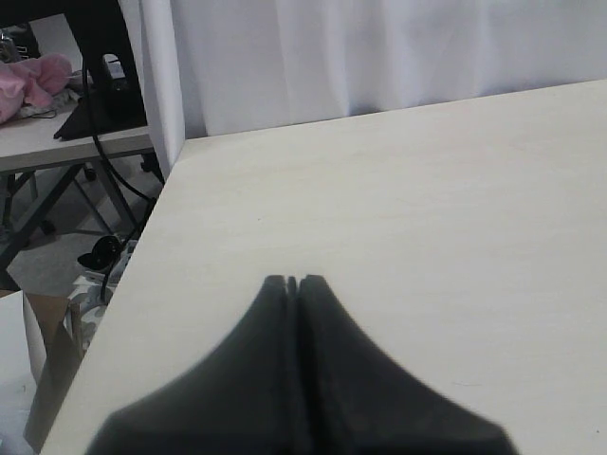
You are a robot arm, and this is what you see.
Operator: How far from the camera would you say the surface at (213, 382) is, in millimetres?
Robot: 67
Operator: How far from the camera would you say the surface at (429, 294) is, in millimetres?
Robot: 361
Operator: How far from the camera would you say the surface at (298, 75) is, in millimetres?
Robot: 640
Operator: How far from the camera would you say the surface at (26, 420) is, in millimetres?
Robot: 502
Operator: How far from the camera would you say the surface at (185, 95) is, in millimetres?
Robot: 668
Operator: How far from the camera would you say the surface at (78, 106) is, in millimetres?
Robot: 934
